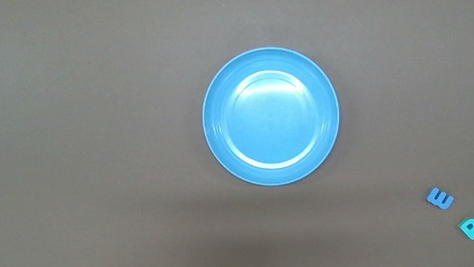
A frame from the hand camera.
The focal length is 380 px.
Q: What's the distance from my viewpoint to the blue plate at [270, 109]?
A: Approximately 55.3 centimetres
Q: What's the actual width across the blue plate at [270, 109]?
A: Approximately 19.4 centimetres
